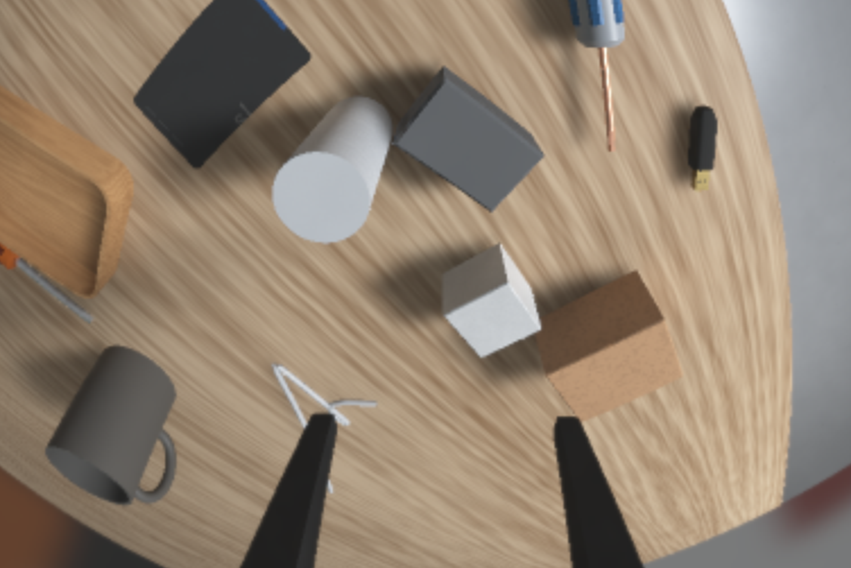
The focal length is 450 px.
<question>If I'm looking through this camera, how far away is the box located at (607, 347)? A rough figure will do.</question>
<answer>22 centimeters.</answer>
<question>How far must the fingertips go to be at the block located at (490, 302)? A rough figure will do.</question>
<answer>9 centimeters.</answer>
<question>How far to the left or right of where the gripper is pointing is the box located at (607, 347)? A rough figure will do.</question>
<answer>Right 8 centimeters.</answer>
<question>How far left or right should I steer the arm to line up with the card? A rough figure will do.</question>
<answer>Left 10 centimeters.</answer>
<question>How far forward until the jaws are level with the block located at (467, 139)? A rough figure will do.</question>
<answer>9 centimeters.</answer>
